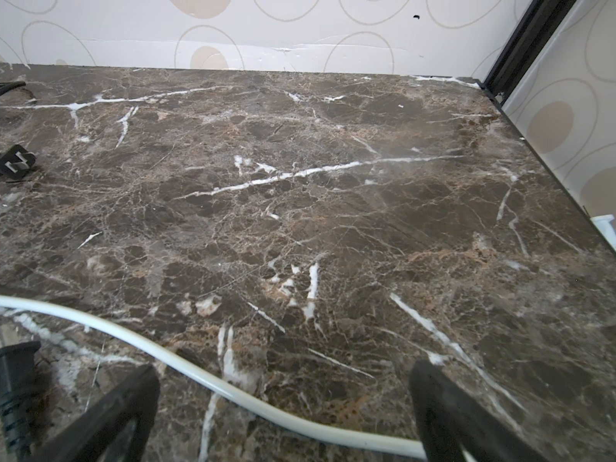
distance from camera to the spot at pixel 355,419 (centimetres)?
14cm

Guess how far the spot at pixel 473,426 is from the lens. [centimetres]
7cm

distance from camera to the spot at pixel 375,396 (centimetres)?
15cm

